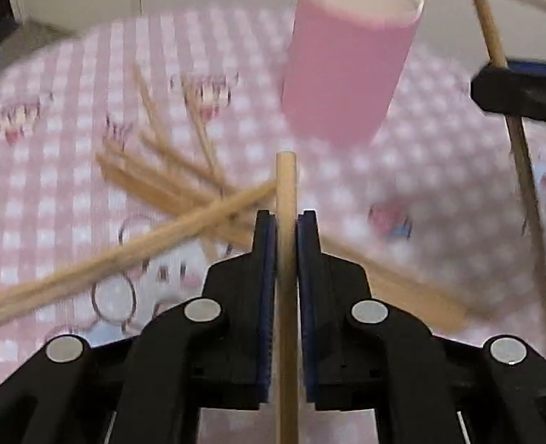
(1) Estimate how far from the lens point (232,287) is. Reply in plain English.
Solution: By my estimate, point (232,287) is 9.6cm from the camera.
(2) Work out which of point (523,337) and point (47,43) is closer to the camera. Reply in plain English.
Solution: Between point (523,337) and point (47,43), the one closer to the camera is point (523,337).
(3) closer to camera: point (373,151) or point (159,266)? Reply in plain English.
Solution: Looking at point (373,151) and point (159,266), the camera sits closer to point (159,266).
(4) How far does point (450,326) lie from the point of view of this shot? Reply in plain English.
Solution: The camera is separated from point (450,326) by 24.7cm.
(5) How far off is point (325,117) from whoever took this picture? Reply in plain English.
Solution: In this image, the depth of point (325,117) is roughly 29.6cm.
